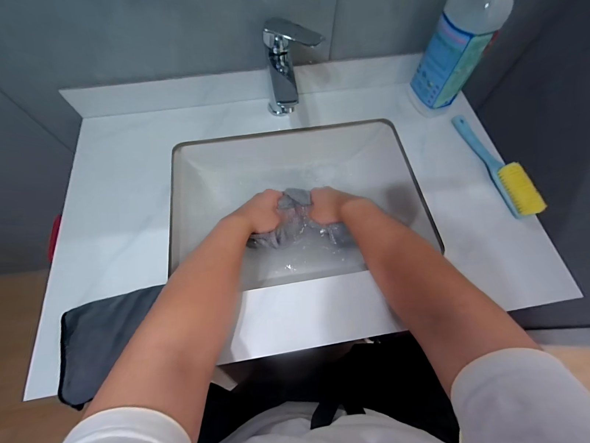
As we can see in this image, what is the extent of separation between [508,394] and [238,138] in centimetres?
56.2

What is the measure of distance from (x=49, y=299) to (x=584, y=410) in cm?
60.6

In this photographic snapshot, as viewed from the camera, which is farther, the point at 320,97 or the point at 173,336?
the point at 320,97

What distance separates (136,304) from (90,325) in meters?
0.06

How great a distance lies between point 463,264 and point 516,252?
8.6cm

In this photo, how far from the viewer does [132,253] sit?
1.374 feet

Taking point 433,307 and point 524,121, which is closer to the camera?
point 433,307

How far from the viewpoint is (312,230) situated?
0.52 m

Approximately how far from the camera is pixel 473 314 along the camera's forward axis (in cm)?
26.1

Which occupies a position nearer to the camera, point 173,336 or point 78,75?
point 173,336

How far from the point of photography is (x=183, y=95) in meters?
0.51

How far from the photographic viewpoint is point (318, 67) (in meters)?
0.51

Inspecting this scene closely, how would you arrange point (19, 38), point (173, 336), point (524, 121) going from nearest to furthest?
point (173, 336)
point (19, 38)
point (524, 121)

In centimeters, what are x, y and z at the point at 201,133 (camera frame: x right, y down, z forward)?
(-19.7, -18.7, 55.0)

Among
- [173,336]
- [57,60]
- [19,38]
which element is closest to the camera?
[173,336]

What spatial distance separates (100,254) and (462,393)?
510 millimetres

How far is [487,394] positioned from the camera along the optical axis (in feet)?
0.71

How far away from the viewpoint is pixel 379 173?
0.57 meters

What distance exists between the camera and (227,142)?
1.836 feet

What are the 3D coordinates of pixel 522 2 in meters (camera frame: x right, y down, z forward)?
(0.470, -0.452, 0.537)

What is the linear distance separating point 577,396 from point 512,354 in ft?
0.14

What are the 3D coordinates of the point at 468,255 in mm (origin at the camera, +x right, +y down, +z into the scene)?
(288, 57, 431)

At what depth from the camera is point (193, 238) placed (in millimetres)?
488
